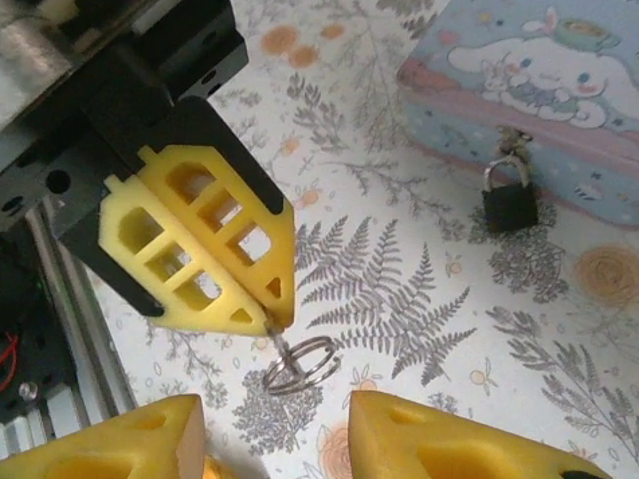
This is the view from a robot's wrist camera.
(1) My fingers vs the padlock seen at (508, 203): how far apart, left to right?
Solution: Right 156 mm
(2) Relative to the gripper's current aim, how far over and up or down is the tin seen at (561, 97)?
Solution: Right 174 mm / up 7 mm
(3) How far must the jaws travel forward to reach the level of the padlock seen at (508, 203)?
Solution: 242 mm
